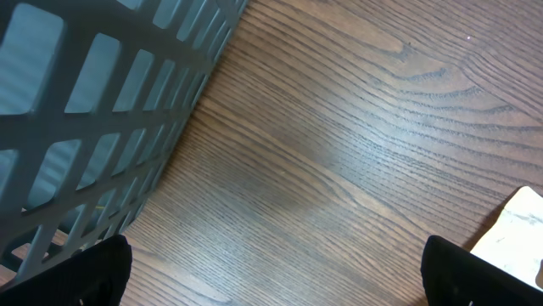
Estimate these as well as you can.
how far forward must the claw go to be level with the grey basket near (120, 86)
The grey basket near (120, 86): 32 mm.
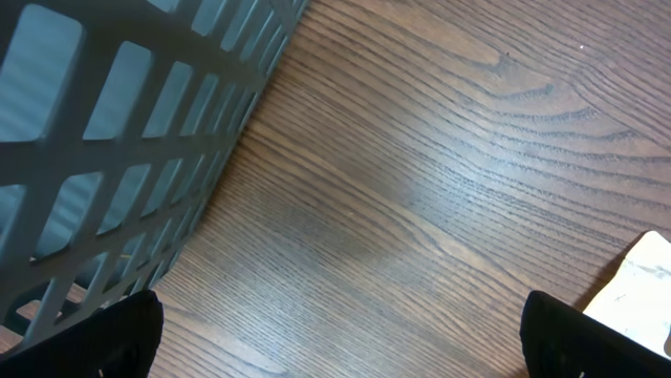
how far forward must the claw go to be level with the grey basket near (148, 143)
The grey basket near (148, 143): 38 mm.
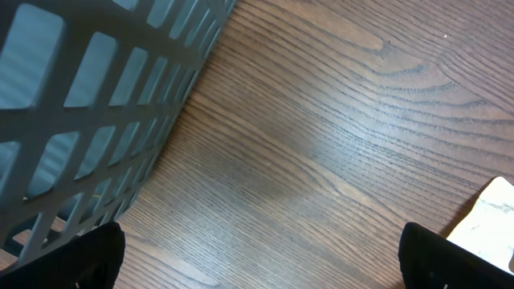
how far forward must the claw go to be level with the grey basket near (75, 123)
The grey basket near (75, 123): 16 mm.
